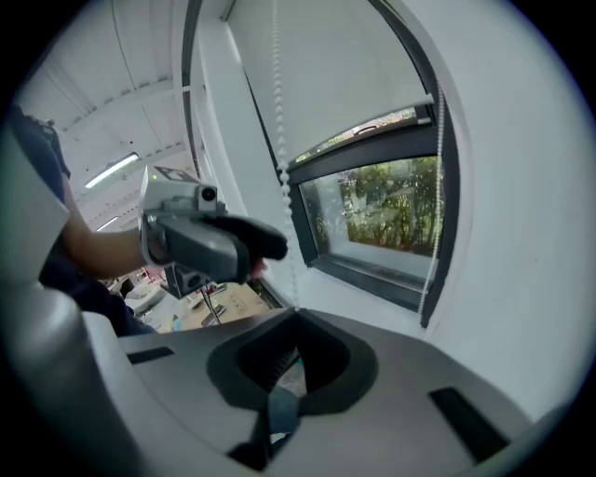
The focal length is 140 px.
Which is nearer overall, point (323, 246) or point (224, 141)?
point (224, 141)

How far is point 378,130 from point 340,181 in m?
0.440

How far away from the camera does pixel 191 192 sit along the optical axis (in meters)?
0.136

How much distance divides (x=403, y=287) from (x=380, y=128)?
64.7cm

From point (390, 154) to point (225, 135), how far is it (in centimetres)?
74.2

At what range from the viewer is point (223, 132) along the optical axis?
0.561 metres

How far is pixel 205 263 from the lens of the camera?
8.4cm

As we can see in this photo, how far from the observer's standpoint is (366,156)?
0.387m

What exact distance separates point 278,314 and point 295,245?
803mm

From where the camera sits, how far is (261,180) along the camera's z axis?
2.364 ft

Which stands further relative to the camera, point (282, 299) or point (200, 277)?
point (282, 299)

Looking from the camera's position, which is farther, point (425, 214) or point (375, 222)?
point (375, 222)

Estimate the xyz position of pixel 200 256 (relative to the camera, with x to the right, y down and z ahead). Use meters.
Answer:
(-0.067, 0.011, 0.084)

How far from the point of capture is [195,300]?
74.7cm

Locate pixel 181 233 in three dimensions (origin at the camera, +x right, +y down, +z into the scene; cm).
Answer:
(-8.8, -0.5, 8.6)

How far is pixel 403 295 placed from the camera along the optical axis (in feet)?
1.686

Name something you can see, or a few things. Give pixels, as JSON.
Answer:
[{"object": "chain", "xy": [279, 158]}]

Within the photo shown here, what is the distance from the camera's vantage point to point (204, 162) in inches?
98.96
